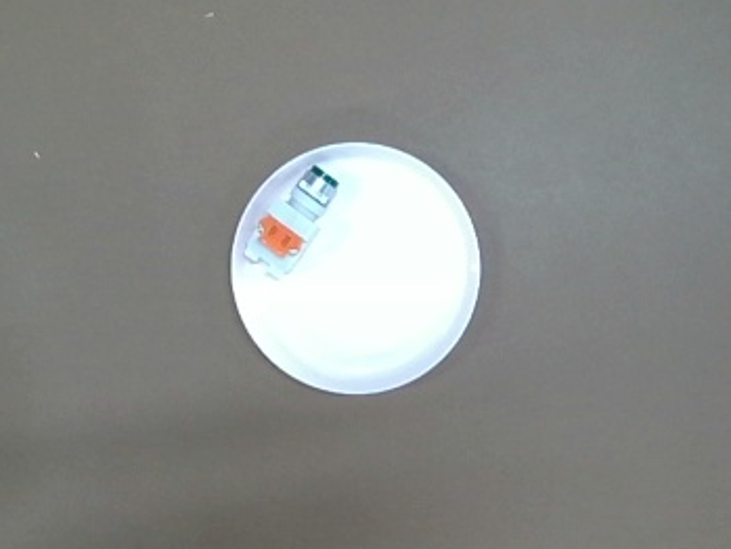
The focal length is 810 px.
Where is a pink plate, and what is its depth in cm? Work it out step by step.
Location: (380, 325)
Edges: (356, 143), (356, 394)
Size in the image = 394 - 143 = 251 px
Real size: about 18.6 cm
Depth = focal length * real size / size in the image = 810 * 18.6 / 251 = 60.0 cm
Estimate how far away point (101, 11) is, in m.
0.60
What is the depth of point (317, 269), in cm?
61.6
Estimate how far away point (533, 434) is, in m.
0.63
